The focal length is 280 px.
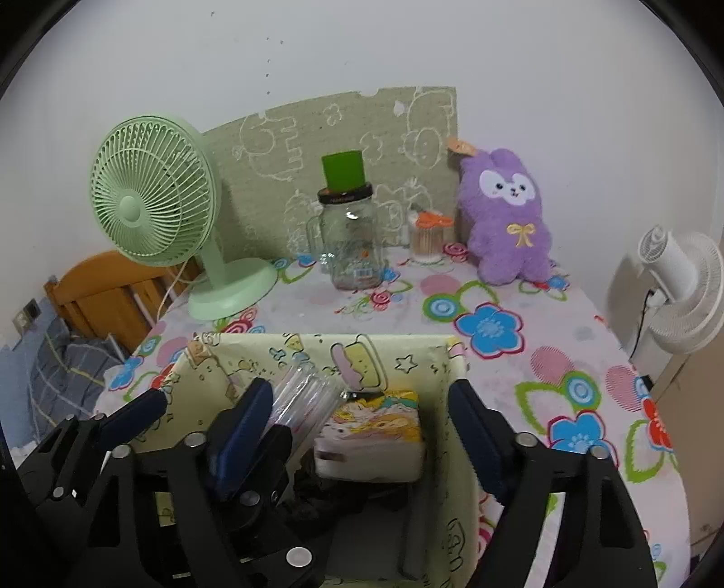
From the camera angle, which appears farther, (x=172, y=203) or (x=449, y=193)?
(x=449, y=193)

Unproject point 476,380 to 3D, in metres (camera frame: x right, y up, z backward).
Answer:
(0.110, -0.066, -0.241)

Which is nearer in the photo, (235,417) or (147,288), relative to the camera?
(235,417)

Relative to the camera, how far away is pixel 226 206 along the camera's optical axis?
0.467 meters

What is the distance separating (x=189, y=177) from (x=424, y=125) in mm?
350

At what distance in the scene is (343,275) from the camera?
380mm

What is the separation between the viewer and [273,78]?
321 mm

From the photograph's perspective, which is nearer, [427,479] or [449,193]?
[427,479]

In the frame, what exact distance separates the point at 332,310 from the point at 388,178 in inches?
9.61

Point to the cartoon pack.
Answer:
(375, 434)

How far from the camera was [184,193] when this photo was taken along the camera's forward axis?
0.817 ft

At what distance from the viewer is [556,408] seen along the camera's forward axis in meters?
0.195

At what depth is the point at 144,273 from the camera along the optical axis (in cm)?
52.5

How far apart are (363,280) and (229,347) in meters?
0.226

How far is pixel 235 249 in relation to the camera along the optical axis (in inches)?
20.61

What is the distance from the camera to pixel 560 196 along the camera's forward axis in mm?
397

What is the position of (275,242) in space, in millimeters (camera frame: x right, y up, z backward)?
(-162, 131, -510)

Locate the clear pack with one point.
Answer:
(303, 398)

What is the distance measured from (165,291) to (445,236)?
2.205 feet
